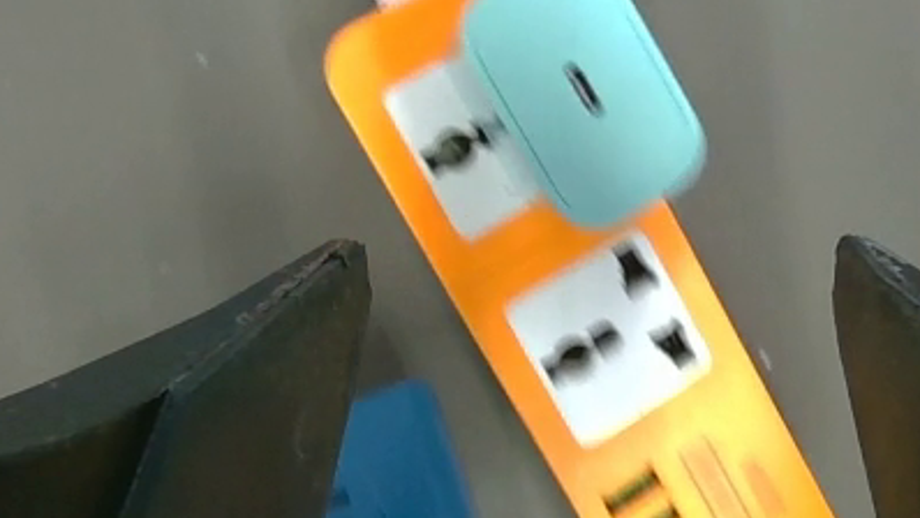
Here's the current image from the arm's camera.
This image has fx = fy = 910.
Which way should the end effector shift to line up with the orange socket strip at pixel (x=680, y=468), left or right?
right
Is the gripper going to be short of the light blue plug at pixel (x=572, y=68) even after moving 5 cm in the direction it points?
no
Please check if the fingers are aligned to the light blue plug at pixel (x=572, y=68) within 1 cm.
no
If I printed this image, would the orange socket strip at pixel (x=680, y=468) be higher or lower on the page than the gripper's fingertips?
lower
